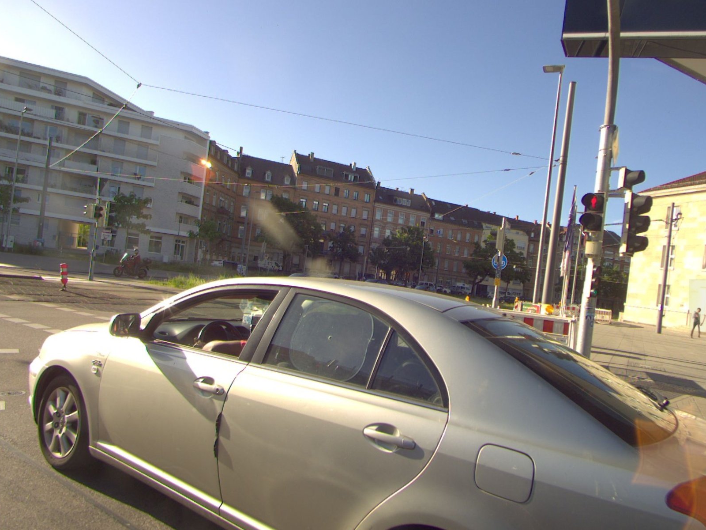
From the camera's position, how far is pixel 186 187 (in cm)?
6209

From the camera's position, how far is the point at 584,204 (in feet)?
19.9

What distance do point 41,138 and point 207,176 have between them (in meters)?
20.1

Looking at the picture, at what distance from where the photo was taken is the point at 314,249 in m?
69.1

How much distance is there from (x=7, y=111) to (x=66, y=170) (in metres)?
8.68

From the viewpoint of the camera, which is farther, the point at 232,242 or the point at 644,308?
the point at 232,242

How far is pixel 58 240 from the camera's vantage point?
58128mm

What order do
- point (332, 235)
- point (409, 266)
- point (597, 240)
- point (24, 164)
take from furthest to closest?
point (409, 266)
point (332, 235)
point (24, 164)
point (597, 240)

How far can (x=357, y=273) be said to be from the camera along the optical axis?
7037 cm

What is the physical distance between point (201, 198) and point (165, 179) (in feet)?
19.1

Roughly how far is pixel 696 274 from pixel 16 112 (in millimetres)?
75119

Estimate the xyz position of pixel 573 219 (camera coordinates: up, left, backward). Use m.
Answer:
(2.17, -11.02, -21.35)

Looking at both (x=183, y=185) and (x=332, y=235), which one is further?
(x=332, y=235)

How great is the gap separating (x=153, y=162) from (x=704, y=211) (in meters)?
62.7

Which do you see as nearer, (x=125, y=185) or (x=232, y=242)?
(x=125, y=185)

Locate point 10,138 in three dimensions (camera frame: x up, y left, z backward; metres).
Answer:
(14.60, 41.41, -54.79)

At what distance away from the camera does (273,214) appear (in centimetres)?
6630

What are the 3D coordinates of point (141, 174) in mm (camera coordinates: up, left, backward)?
(12525, 30567, -64745)

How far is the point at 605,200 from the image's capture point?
5875mm

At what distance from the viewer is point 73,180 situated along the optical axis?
58.6 meters

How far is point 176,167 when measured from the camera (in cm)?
6144

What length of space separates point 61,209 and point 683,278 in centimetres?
6967

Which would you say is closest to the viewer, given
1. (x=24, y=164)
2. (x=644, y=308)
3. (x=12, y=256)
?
(x=12, y=256)
